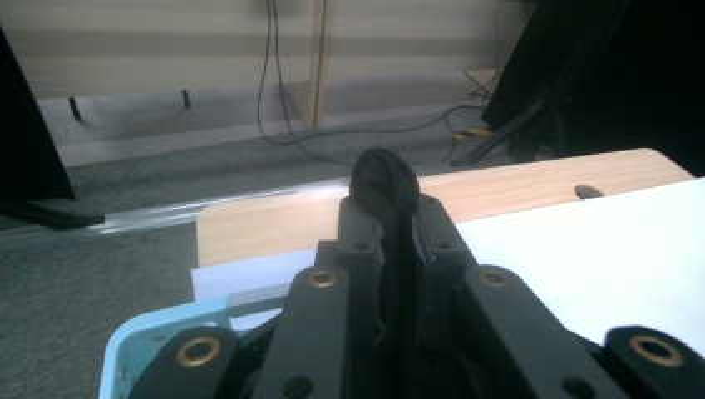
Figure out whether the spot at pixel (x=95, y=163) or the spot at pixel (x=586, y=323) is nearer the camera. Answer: The spot at pixel (x=586, y=323) and the spot at pixel (x=95, y=163) differ in depth, and the closer of them is the spot at pixel (x=586, y=323).
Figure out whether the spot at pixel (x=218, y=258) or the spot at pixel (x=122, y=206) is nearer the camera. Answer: The spot at pixel (x=122, y=206) and the spot at pixel (x=218, y=258) differ in depth, and the closer of them is the spot at pixel (x=218, y=258).
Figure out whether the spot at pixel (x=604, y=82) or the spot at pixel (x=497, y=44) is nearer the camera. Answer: The spot at pixel (x=497, y=44) and the spot at pixel (x=604, y=82) differ in depth, and the closer of them is the spot at pixel (x=604, y=82).
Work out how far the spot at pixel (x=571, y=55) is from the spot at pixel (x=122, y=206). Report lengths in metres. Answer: Measured in 3D, the distance from the spot at pixel (x=571, y=55) to the spot at pixel (x=122, y=206) is 1.66 m.
